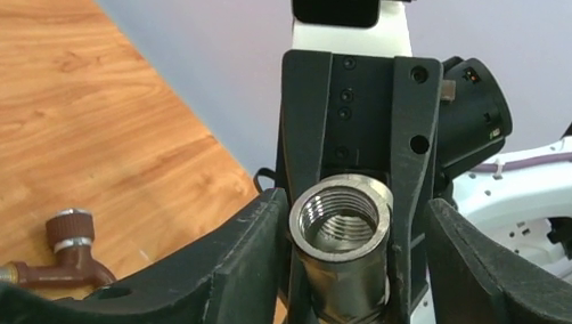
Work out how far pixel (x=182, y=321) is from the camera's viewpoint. 68 mm
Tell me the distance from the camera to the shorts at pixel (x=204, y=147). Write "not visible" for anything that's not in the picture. not visible
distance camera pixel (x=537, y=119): 728 mm
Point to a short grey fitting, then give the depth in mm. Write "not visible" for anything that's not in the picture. (x=344, y=262), 121 mm
